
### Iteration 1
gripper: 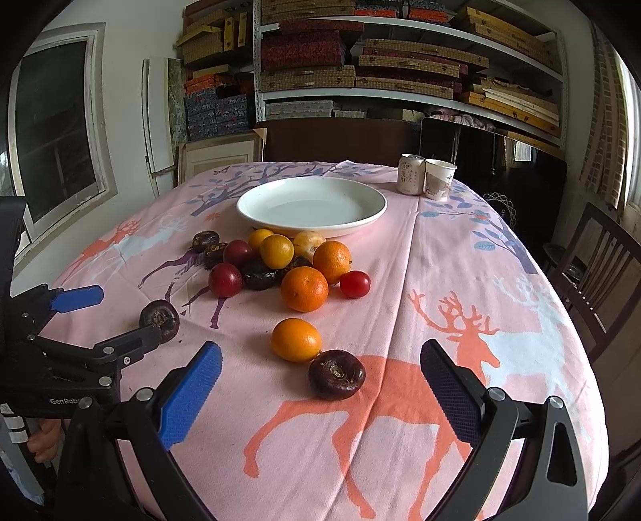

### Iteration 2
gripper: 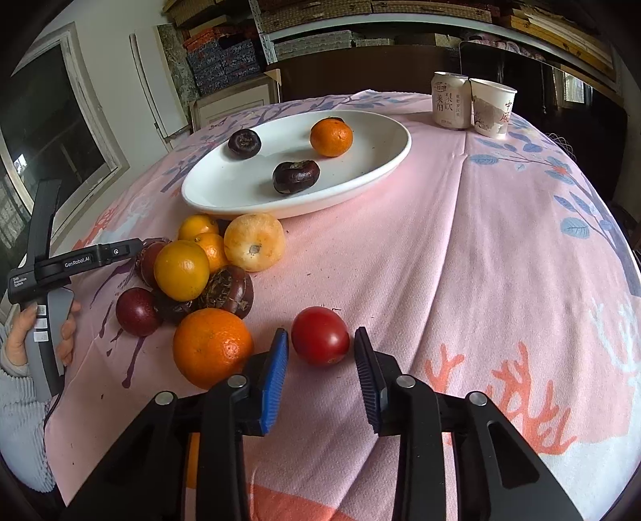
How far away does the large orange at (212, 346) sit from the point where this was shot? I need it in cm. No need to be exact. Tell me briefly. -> 10 cm or so.
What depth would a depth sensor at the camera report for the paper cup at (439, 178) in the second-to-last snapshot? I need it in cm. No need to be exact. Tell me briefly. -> Depth: 46 cm.
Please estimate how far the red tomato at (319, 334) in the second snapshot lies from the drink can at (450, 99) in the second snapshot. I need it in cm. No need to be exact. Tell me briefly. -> Approximately 36 cm.
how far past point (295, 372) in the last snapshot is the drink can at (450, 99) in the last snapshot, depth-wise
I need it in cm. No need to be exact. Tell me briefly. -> Close to 13 cm.
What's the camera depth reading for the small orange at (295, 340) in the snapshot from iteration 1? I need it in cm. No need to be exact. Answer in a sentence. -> The depth is 18 cm.
